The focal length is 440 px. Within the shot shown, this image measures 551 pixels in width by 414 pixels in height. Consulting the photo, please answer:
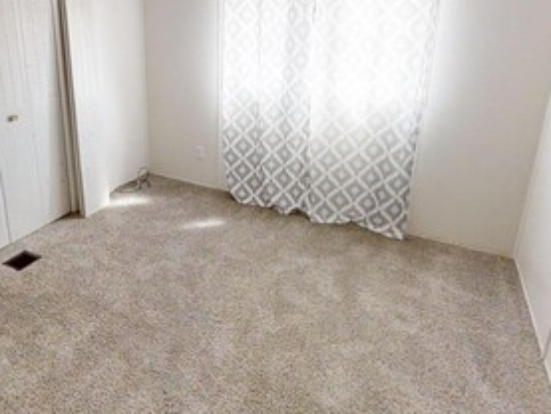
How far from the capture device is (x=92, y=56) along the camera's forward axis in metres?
3.11

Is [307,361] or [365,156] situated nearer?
[307,361]

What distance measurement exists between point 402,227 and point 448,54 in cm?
120

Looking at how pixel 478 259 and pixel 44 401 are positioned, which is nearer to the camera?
pixel 44 401

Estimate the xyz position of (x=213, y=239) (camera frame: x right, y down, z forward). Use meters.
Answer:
(-0.48, 0.22, 3.14)

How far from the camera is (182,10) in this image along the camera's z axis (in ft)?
11.5

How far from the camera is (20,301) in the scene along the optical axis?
2293 millimetres

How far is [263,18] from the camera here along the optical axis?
326cm

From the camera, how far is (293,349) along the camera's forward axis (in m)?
2.21

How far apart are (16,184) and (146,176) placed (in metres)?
1.44

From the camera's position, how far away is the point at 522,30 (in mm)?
2754

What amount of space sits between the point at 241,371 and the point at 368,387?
0.55 meters

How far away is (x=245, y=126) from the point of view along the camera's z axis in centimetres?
362

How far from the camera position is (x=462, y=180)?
317 centimetres

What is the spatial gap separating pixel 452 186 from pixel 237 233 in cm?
150

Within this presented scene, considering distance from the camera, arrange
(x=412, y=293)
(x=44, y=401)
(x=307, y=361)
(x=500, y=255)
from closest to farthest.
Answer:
(x=44, y=401)
(x=307, y=361)
(x=412, y=293)
(x=500, y=255)

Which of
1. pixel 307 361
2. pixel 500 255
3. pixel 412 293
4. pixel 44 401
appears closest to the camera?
pixel 44 401

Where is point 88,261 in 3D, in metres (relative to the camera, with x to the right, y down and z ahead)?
(-1.25, 0.35, 2.72)

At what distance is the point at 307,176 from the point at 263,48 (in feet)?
3.43

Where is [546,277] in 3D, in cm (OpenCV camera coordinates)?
(128, 33, 247)

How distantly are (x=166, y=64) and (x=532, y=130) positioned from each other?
108 inches

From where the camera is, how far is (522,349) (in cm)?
237

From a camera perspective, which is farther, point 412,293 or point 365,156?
point 365,156
